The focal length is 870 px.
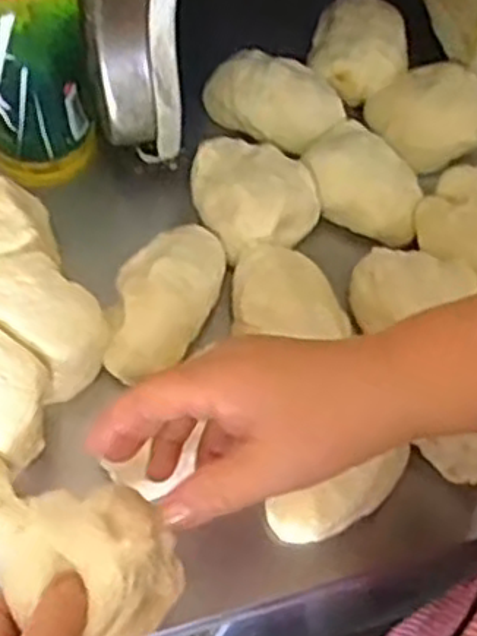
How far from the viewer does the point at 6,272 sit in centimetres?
46.6

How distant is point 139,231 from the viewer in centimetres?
61.8

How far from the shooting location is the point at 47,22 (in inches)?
18.12

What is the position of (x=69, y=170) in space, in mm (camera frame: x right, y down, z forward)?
(-108, -94, 560)

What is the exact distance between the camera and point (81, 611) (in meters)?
0.367

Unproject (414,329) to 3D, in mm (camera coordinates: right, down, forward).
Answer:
(71, 5, 357)

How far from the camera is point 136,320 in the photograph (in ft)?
1.584

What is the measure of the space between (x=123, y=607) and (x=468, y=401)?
0.169 meters

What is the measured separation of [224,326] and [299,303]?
0.173 feet

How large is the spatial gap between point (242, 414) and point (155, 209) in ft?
0.940

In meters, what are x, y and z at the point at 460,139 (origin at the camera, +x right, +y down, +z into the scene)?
(0.142, -0.114, 0.577)

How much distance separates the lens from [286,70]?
0.575 m

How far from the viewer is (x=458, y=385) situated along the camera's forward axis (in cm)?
34.1

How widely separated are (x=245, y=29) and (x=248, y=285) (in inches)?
10.32

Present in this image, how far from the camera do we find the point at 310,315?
49.3cm

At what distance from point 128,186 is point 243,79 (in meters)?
0.101

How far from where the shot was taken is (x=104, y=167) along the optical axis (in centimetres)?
56.6
